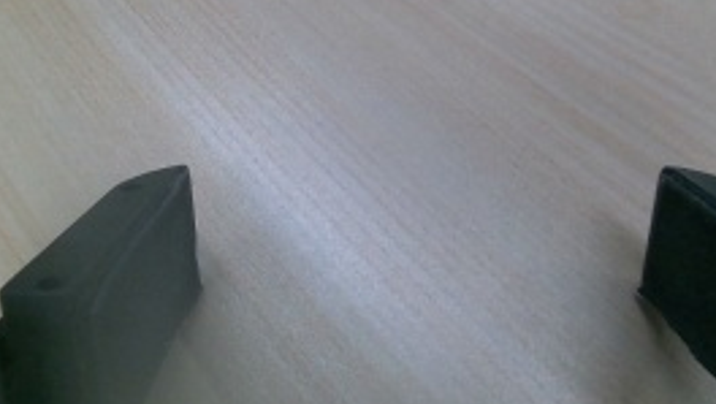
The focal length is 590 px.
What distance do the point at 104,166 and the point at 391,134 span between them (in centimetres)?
5.7

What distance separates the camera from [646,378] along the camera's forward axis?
9.6cm

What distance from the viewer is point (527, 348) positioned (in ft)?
0.32

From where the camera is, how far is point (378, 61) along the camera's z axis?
0.12 meters

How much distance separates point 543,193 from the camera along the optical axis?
11.1 cm

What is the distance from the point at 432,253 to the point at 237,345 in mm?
37

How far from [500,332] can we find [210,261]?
2.05 inches

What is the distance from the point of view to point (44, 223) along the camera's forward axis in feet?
0.36

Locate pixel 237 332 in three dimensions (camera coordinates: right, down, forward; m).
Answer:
(-0.020, 0.022, 0.101)

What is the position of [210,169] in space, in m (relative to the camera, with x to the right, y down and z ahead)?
(-0.029, -0.006, 0.115)

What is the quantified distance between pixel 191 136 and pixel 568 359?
81mm

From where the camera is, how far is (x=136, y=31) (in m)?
0.13

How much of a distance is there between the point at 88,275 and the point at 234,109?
64 mm

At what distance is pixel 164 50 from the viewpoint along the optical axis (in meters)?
0.13

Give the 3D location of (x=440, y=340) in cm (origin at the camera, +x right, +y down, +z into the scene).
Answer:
(1.4, 2.3, 10.0)

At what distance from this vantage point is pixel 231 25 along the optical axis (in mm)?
130

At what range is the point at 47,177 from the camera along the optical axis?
11.5 cm

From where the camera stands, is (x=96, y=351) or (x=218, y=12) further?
(x=218, y=12)

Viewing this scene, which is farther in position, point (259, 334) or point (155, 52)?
point (155, 52)

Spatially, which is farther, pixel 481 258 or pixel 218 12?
pixel 218 12

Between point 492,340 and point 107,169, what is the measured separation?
7.9 centimetres

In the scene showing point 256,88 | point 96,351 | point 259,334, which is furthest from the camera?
point 256,88

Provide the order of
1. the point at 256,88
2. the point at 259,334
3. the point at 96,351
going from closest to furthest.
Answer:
1. the point at 96,351
2. the point at 259,334
3. the point at 256,88
